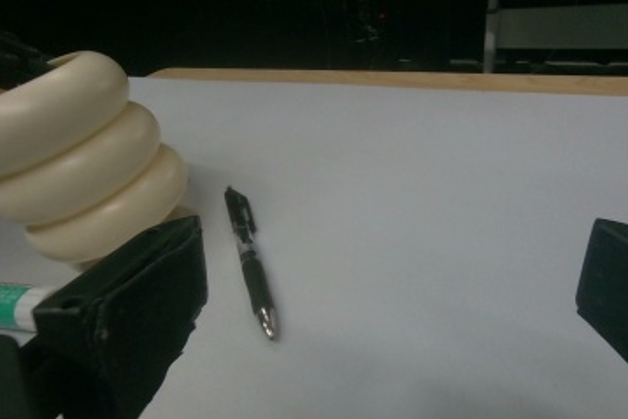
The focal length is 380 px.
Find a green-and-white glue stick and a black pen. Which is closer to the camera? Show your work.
Green-and-white glue stick: pixel (9, 300), depth ≈ 20.5 cm
Black pen: pixel (237, 204), depth ≈ 27.3 cm
Compare the depths: 20.5 < 27.3
Answer: green-and-white glue stick
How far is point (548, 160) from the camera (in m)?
0.274
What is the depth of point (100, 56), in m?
0.205
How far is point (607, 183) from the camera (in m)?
0.246
